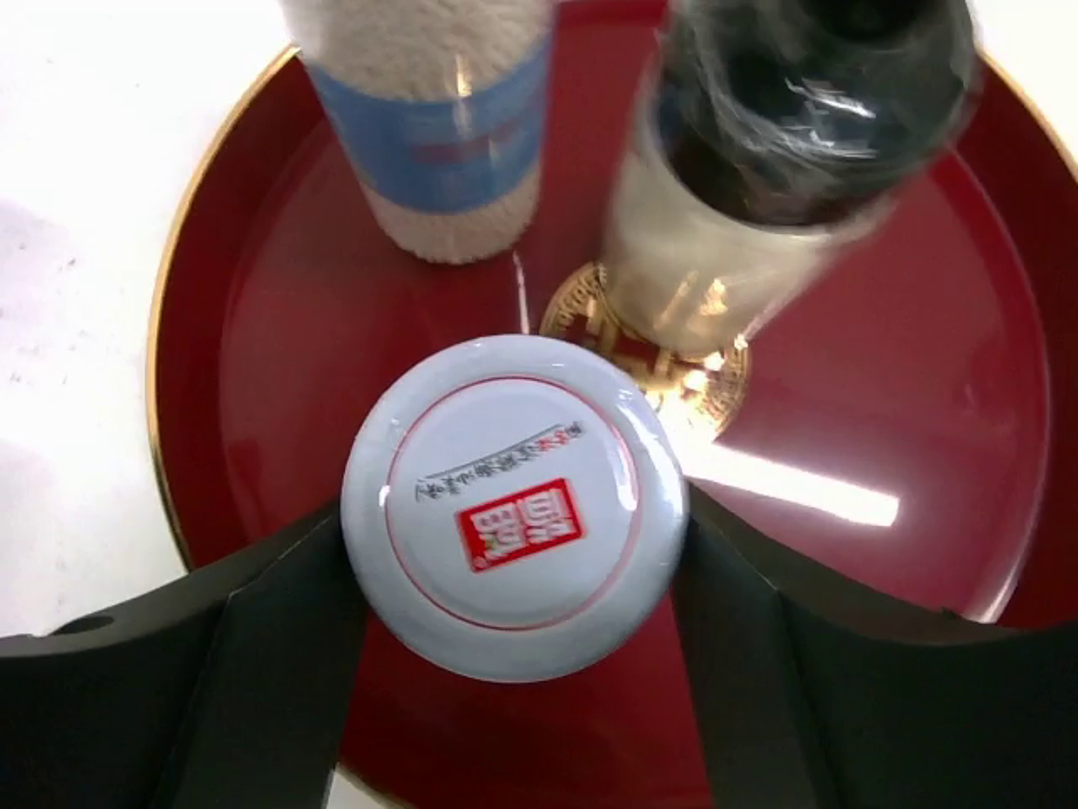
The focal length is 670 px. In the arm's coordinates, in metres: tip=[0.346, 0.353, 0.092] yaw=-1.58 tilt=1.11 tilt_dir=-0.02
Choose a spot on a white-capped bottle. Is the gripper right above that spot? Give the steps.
White-capped bottle: at (506, 489)
Spot straight below the gripper: (519, 496)
Gap right in the picture ~ -0.002 m
Gap up in the picture ~ -0.003 m
Picture right, in the arm's axes = (cos(yaw), sin(yaw)) = (cos(-1.58), sin(-1.58)) = (-0.009, -1.000)
Picture up, in the arm's axes = (-sin(yaw), cos(yaw)) = (1.000, -0.009)
Move = gap right * picture right + gap up * picture up = -0.002 * (-0.009, -1.000) + (-0.003) * (1.000, -0.009) = (-0.003, 0.002) m
Target = tip + move = (0.346, 0.353) + (-0.003, 0.002) = (0.343, 0.355) m
Distance to move = sqrt((-0.003)**2 + 0.002**2) = 0.004 m
Lined up (within 0.02 m)? 0.004 < 0.02, so yes
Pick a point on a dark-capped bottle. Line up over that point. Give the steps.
Dark-capped bottle: at (792, 118)
Spot straight below the gripper: (519, 496)
Gap right in the picture ~ 0.049 m
Gap up in the picture ~ 0.059 m
Picture right, in the arm's axes = (cos(yaw), sin(yaw)) = (cos(-1.58), sin(-1.58)) = (-0.009, -1.000)
Picture up, in the arm's axes = (-sin(yaw), cos(yaw)) = (1.000, -0.009)
Move = gap right * picture right + gap up * picture up = 0.049 * (-0.009, -1.000) + 0.059 * (1.000, -0.009) = (0.059, -0.050) m
Target = tip + move = (0.346, 0.353) + (0.059, -0.050) = (0.405, 0.303) m
Distance to move = sqrt(0.059**2 + (-0.050)**2) = 0.077 m
Lined up to begin with (within 0.02 m)? 0.077 >= 0.02, so no
